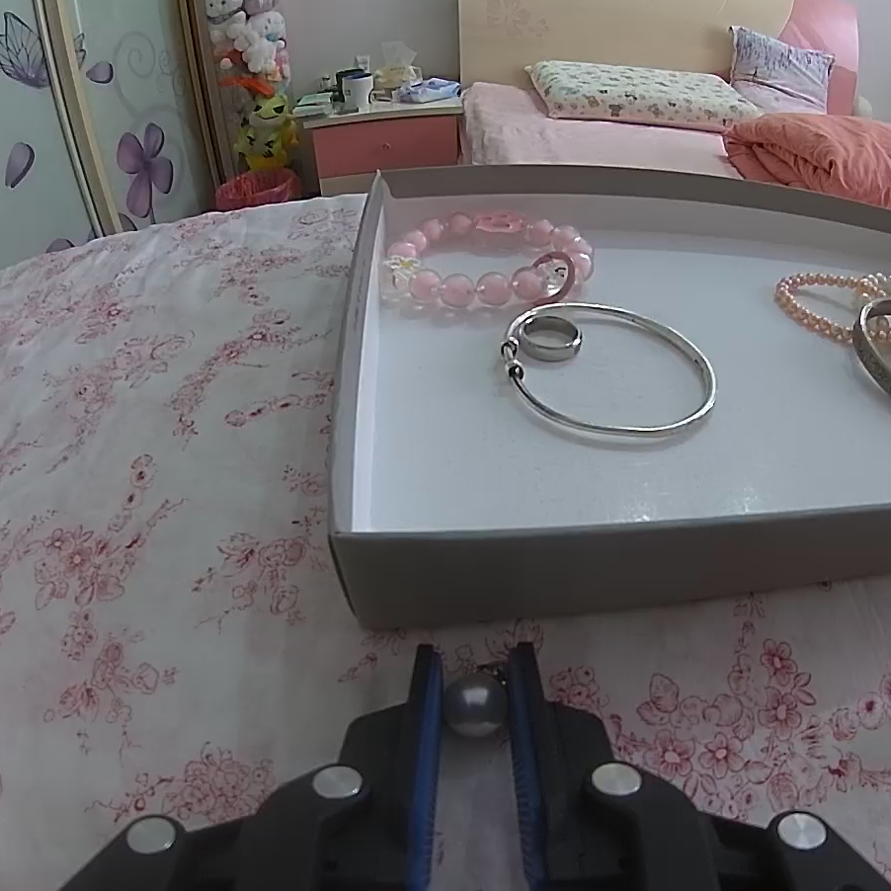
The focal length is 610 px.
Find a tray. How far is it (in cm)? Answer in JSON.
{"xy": [463, 506], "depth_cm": 15.8}
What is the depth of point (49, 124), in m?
0.843
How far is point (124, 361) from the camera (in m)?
0.208
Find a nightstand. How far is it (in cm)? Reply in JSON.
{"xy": [391, 136], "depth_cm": 152.2}
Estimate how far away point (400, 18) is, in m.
1.467
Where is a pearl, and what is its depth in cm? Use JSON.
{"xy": [474, 702], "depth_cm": 11.9}
